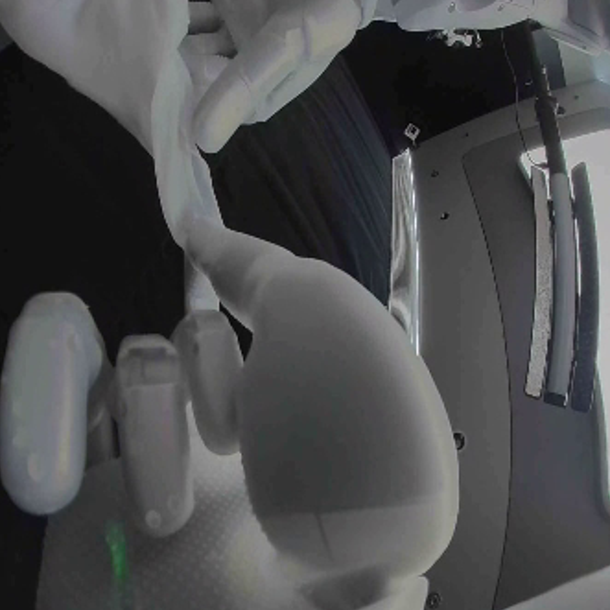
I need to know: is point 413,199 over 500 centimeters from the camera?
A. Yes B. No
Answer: B.
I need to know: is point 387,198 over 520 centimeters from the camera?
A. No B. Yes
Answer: A.
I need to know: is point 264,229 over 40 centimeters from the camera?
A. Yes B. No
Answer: A.
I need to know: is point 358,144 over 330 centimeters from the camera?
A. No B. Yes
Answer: A.
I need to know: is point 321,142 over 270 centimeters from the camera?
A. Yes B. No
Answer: B.
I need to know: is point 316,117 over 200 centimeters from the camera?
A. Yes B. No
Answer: B.
